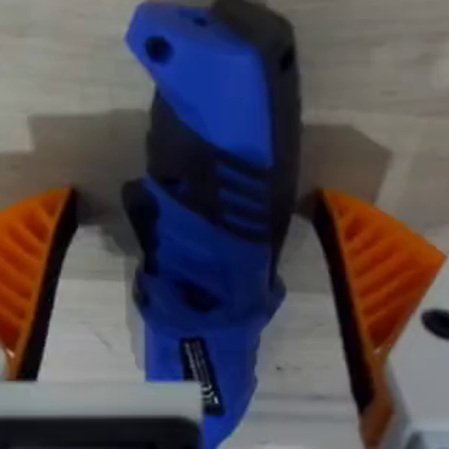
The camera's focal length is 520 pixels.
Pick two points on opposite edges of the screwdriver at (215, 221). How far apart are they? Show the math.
Physical span: about 5.9 cm
Edges: (129, 219), (289, 224)
Span in pixels = sqrt((289 - 129)^2 + (224 - 219)^2) = 160 px
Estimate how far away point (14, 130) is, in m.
0.187
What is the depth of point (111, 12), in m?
0.164
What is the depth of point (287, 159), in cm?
18.3
